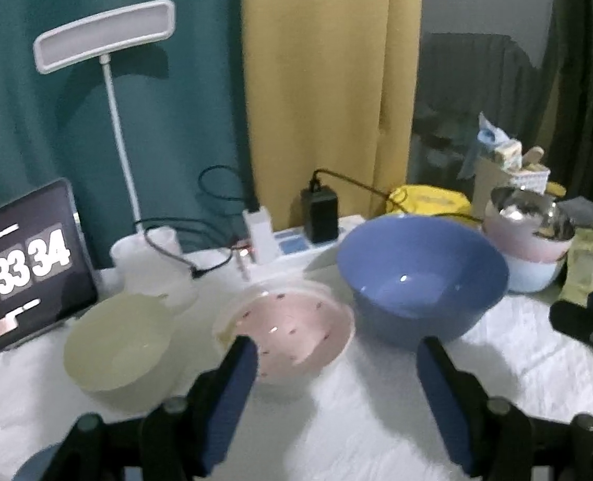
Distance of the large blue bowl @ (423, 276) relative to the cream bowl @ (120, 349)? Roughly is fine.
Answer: roughly 35 cm
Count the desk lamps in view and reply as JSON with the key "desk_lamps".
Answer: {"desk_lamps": 1}
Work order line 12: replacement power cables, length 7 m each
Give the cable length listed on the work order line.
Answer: 7 m each
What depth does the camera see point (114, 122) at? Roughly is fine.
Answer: roughly 30 cm
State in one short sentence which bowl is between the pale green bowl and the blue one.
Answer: The pink spotted bowl is between them.
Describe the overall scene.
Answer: A table covered with a white cloth holds several bowls, a lamp, a dark screen showing large digits, and some plugs and cables. Teal and yellow curtains hang behind it, and a cluster of containers sits on the right. Dark gripper fingers reach in from the bottom of the view.
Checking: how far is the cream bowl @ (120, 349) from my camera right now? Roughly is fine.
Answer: roughly 29 cm
